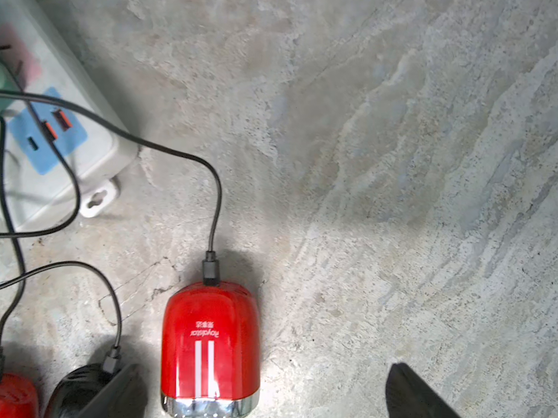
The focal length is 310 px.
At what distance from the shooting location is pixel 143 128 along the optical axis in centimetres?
19.5

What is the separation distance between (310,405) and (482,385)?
0.11m

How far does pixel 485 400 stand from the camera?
207 millimetres

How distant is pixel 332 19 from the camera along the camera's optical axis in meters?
0.20

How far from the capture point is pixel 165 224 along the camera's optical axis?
0.20m

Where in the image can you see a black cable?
[220,201]

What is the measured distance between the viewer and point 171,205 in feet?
0.65

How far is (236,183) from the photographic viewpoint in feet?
0.65

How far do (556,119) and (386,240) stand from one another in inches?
5.16

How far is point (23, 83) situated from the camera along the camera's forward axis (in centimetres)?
16.4

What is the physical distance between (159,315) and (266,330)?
69 millimetres

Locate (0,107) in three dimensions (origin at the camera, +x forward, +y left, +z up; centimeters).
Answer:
(16.0, 15.3, 5.2)

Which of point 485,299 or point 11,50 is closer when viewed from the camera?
point 11,50

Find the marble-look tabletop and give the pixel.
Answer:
(481, 174)

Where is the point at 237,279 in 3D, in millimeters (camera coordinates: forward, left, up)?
(199, 27, -43)

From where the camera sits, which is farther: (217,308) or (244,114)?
(244,114)

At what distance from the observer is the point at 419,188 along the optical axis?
20.5cm

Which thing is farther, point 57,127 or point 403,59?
point 403,59

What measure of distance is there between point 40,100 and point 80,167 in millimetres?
36
